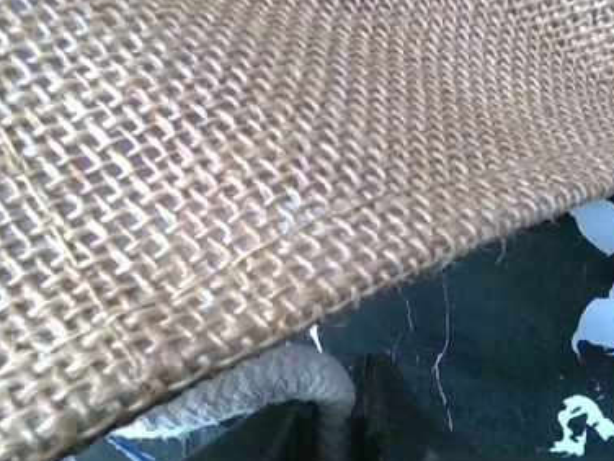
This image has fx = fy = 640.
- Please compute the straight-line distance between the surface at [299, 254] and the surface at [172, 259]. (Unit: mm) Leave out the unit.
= 13
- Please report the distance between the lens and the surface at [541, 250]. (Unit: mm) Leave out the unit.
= 167
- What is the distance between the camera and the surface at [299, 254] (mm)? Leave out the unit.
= 67
